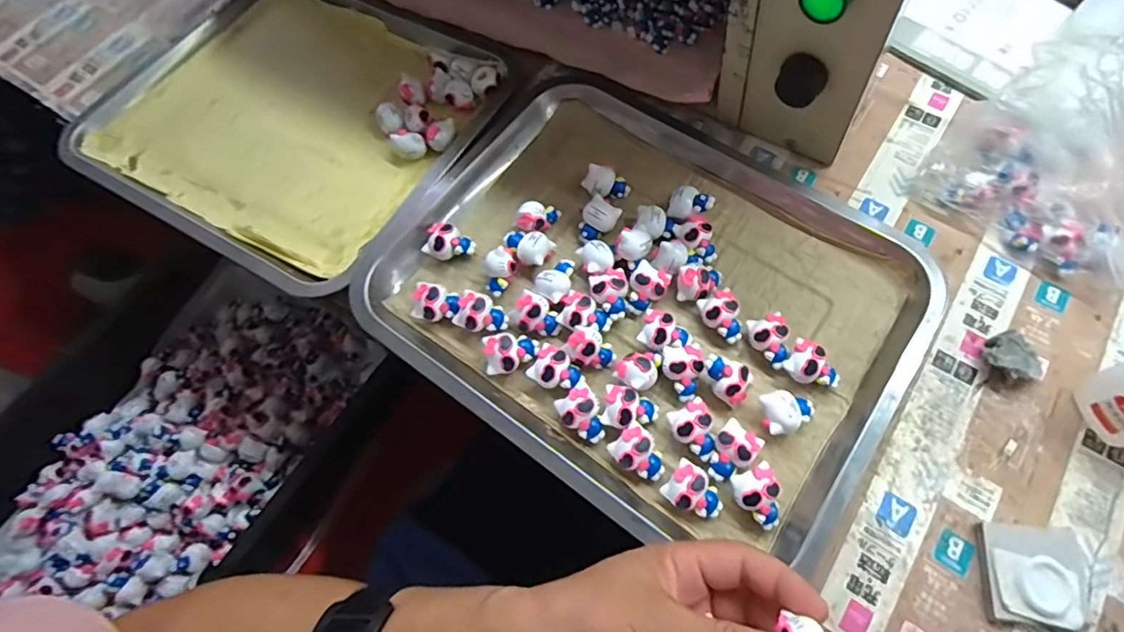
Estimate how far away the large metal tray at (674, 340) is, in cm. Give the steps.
Opposite edges: (409, 226), (872, 461)
Real size ~ 36.1 cm
Size in the image = sqrt((872 - 409)**2 + (461 - 226)**2) = 519 px
Focal length ~ 560 px
Distance from the camera = focal length * real size / size in the image = 560 * 36.1 / 519 = 39.0 cm
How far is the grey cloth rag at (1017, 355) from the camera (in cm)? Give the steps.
Opposite edges: (982, 359), (1043, 359)
Real size ~ 4.0 cm
Size in the image = 1043 - 982 = 61 px
Distance from the camera = focal length * real size / size in the image = 560 * 4.0 / 61 = 36.7 cm
